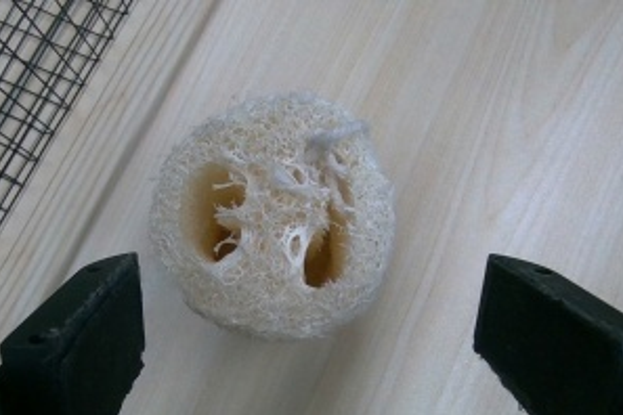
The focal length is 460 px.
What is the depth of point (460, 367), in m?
0.176
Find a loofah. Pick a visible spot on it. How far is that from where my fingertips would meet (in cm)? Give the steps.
Where the fingertips would meet: at (309, 281), depth ≈ 11.4 cm
Loofah: at (273, 214), depth ≈ 11.1 cm
Ahead = object depth - fingertip depth = 11.1 - 11.4 = -0.3 cm
Right of the fingertips ≈ -0.9 cm
Down from the fingertips ≈ -1.6 cm
Straight-line distance = √(ahead² + right² + down²) = √((-0.3)² + (-0.9)² + (-1.6)²) = 1.9 cm
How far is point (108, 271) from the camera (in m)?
0.088
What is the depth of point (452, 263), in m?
0.183
